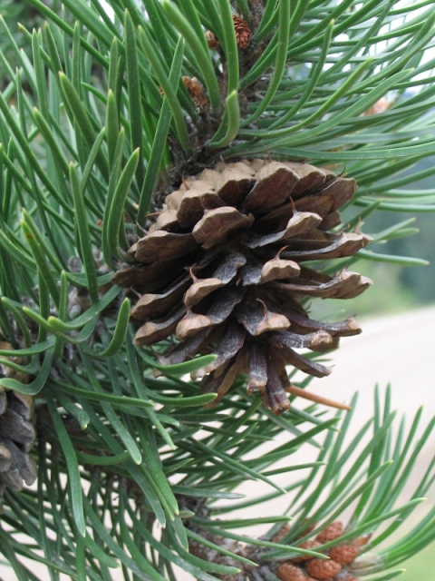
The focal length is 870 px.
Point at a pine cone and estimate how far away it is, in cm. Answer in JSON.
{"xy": [246, 272], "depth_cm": 15.8}
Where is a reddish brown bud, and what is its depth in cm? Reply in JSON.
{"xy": [242, 32], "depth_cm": 16.8}
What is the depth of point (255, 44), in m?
0.171
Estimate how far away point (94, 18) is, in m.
0.157
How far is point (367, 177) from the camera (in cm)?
19.5
